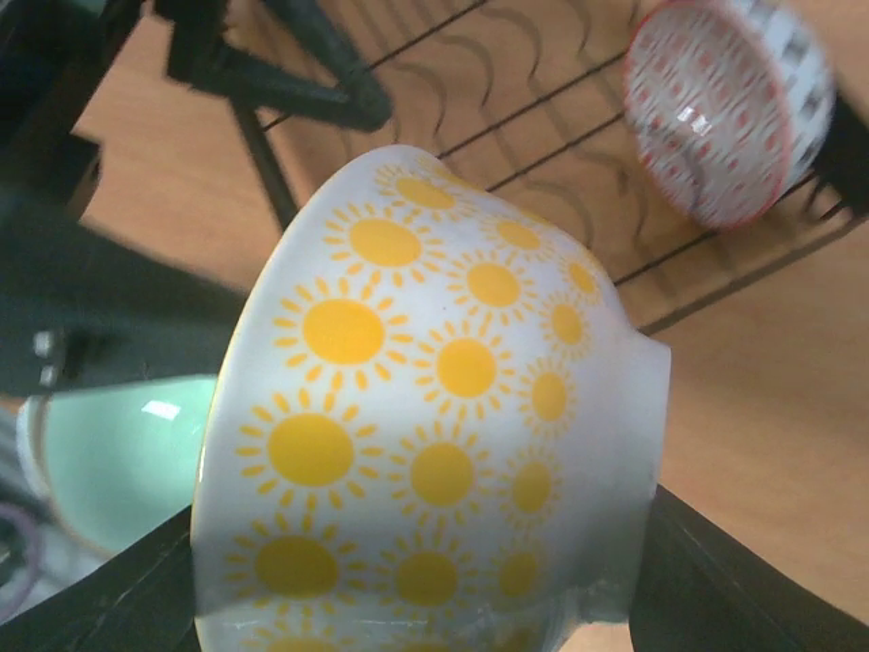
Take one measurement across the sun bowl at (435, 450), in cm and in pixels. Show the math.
True size: about 6.7 cm
Edge pixels: (216, 390), (663, 433)
Size in pixels = sqrt((663 - 216)^2 + (433 - 390)^2) = 449 px
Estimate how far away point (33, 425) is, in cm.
27.3
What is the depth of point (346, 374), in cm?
7.0
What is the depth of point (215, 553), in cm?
6.7
